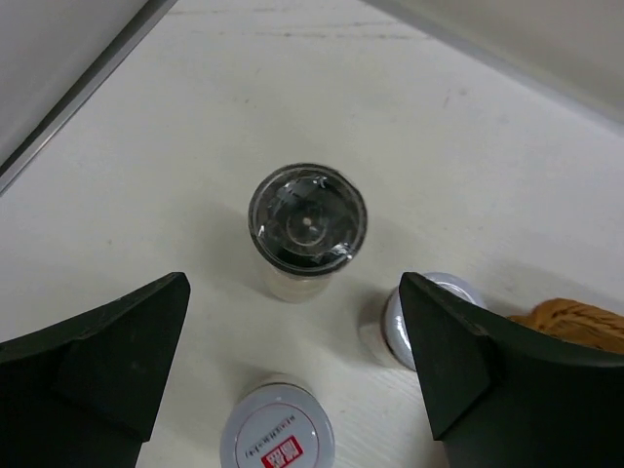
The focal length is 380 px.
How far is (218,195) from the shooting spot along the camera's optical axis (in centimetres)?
33.6

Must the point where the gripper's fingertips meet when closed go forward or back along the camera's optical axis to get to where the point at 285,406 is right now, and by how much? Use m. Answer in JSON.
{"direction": "forward", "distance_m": 0.056}

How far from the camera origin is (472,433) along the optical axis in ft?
0.279

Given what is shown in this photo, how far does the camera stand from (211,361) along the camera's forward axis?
0.299 metres

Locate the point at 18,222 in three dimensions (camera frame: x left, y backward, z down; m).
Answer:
(0.242, -0.317, -0.014)

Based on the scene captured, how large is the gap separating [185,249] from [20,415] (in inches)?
10.35

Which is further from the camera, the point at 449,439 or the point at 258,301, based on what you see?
the point at 258,301

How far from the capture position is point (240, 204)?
13.21 inches

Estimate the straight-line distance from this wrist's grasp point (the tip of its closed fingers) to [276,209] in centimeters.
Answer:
5.8

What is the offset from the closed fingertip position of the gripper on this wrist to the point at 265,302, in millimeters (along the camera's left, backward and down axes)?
(28, -165, 36)

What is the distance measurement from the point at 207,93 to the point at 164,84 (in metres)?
0.042

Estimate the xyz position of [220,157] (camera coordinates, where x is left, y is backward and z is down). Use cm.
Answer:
(7.7, -34.7, -7.5)

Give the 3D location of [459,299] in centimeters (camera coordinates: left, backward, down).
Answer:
(-4.5, -10.9, 1.7)

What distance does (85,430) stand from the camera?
8.2 centimetres

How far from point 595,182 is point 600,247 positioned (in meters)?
0.066

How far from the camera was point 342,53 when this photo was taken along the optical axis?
389 mm

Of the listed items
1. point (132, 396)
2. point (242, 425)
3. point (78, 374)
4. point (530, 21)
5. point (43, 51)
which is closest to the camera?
point (78, 374)

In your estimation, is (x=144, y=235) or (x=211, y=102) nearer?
(x=144, y=235)

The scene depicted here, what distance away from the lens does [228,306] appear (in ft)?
1.020

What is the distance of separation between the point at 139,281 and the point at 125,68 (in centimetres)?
21.0

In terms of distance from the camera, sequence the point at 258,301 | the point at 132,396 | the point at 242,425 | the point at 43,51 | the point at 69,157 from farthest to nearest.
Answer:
the point at 43,51
the point at 69,157
the point at 258,301
the point at 242,425
the point at 132,396

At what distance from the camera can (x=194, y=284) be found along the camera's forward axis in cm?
31.4

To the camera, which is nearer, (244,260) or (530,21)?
(244,260)

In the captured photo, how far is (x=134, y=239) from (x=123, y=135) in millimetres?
101

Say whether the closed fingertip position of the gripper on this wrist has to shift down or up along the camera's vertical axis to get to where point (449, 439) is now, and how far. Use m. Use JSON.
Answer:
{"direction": "down", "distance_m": 0.035}

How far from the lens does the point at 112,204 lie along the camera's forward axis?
327 millimetres

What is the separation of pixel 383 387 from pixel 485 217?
0.587 ft
